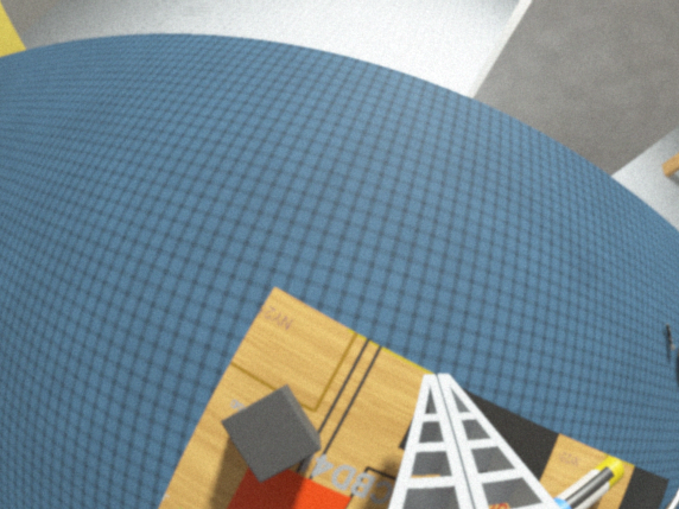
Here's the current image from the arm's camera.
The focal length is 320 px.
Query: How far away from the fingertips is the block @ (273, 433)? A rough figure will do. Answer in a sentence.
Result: The gap from the gripper tips to the block @ (273, 433) is around 6 cm.
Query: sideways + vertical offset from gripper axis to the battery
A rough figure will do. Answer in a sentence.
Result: To center the battery on the tool axis, the gripper moves 10 cm right and 7 cm down.
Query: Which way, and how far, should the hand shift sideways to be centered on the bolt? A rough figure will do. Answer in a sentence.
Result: Measured left/right from the fingertips, the bolt sits 21 cm right.
